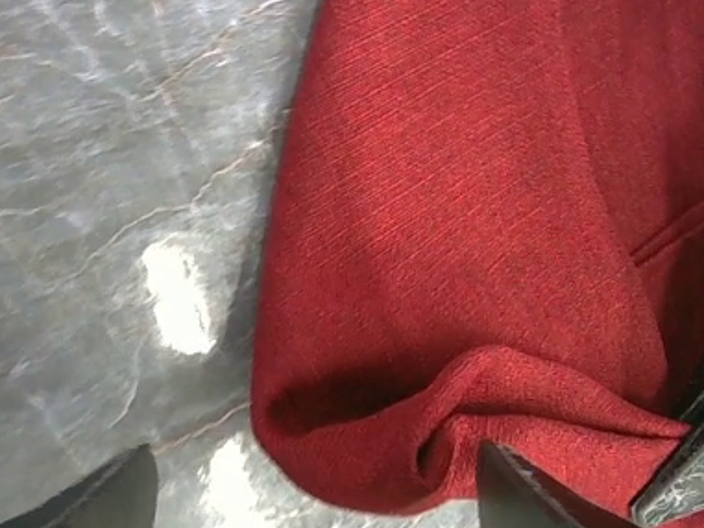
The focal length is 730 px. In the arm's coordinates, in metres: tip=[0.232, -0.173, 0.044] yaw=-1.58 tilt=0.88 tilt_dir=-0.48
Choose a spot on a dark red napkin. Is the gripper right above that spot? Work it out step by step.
Dark red napkin: pixel (536, 132)
Where the gripper would land: (258, 438)
Gap right in the image ≈ 0.085 m
Gap up in the image ≈ 0.080 m
Image right, in the arm's axes = (cos(yaw), sin(yaw)) = (cos(-1.58), sin(-1.58)) = (-0.009, -1.000)
Image up, in the arm's axes = (-sin(yaw), cos(yaw)) = (1.000, -0.009)
Move = gap right · image right + gap up · image up = 0.085 · (-0.009, -1.000) + 0.080 · (1.000, -0.009) = (0.079, -0.086) m
Target = tip + move = (0.232, -0.173) + (0.079, -0.086) = (0.311, -0.259) m
Distance to move = √(0.079² + (-0.086)²) = 0.117 m
Lined up (within 0.02 m)? 0.117 ≥ 0.02, so no
